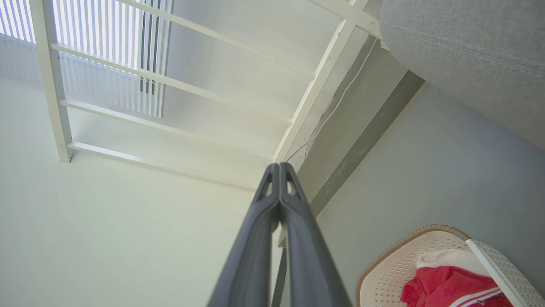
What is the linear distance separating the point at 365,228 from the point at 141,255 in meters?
0.91

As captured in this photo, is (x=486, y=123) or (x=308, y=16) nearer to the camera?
(x=486, y=123)

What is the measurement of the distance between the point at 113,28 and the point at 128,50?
0.08 m

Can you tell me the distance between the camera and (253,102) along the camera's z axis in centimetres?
98.7

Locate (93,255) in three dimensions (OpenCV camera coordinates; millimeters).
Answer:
(-729, 417, 817)

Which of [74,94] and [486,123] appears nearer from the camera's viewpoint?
[486,123]

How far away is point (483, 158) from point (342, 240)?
0.49 m

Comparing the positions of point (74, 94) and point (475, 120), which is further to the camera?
point (74, 94)

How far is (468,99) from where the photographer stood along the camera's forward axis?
23.7cm

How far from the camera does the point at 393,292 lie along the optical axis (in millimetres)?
440

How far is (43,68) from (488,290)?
1247 millimetres

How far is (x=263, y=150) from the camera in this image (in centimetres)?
111.3

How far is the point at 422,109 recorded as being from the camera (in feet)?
1.88

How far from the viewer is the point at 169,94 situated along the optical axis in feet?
3.06

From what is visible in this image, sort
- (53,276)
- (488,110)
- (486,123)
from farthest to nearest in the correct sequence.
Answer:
(53,276) → (486,123) → (488,110)

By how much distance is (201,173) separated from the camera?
0.97 m

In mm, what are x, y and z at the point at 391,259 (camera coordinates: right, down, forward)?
(238, 213, 413)

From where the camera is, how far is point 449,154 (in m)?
0.47

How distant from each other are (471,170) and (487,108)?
0.30 m

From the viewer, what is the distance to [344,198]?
0.80 m

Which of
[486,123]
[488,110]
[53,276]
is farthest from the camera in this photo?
[53,276]

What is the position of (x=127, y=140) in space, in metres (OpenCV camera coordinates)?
(-0.654, -0.057, 0.922)

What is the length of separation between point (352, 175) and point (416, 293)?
0.42 metres
